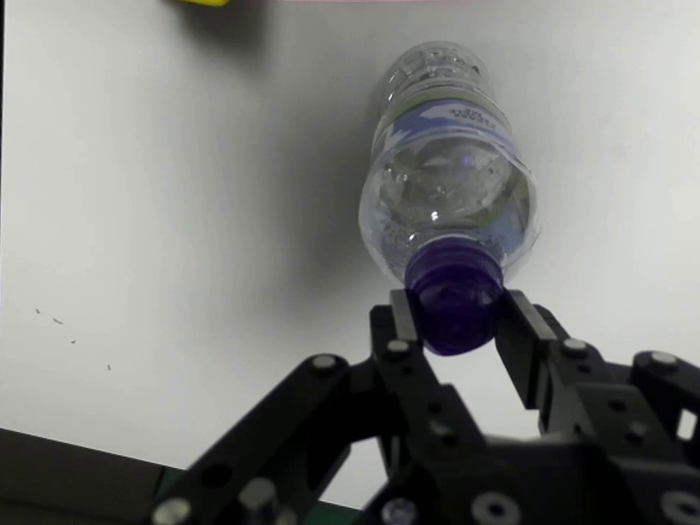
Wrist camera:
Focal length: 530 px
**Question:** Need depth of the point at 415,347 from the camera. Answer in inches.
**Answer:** 5.1

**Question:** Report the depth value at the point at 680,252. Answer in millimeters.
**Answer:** 447

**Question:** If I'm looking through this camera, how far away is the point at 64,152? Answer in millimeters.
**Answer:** 405

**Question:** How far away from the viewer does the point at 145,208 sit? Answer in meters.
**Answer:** 0.433

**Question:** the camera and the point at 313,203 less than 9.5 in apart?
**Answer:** No

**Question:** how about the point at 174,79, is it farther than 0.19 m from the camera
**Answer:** Yes

